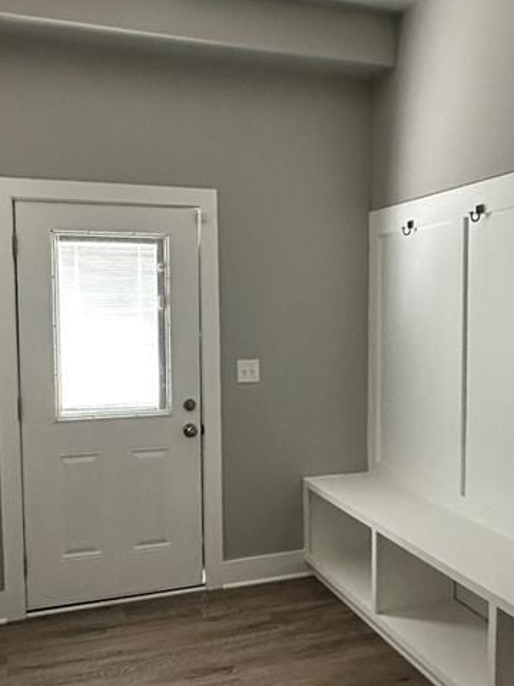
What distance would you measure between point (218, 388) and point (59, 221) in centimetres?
114

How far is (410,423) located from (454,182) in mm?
1205

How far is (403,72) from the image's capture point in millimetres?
3412

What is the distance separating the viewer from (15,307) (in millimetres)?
3140

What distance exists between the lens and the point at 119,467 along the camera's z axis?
334 centimetres

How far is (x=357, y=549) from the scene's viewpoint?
376 cm

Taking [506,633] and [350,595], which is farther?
[350,595]

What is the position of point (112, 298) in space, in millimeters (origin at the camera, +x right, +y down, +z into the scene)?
(-710, -216, 3277)

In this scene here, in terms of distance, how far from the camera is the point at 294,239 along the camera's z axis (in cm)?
361

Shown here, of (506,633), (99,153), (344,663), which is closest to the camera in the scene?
(506,633)

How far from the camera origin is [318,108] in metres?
3.62

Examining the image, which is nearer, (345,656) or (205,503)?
(345,656)

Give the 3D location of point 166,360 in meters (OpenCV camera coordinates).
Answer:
(-0.46, 0.09, 3.38)

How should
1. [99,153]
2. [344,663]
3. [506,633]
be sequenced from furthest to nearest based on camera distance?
[99,153]
[344,663]
[506,633]

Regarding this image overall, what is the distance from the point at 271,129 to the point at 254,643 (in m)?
2.54

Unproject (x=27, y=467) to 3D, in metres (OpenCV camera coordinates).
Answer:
(-1.10, 0.60, 3.21)

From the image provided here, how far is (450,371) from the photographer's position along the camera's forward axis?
10.0ft

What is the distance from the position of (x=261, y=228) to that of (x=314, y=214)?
32 centimetres

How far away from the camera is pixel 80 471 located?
3284 millimetres

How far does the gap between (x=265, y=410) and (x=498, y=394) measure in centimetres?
130

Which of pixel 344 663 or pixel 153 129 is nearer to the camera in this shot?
pixel 344 663

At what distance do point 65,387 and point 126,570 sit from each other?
987mm

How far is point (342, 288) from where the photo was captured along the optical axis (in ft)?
12.2
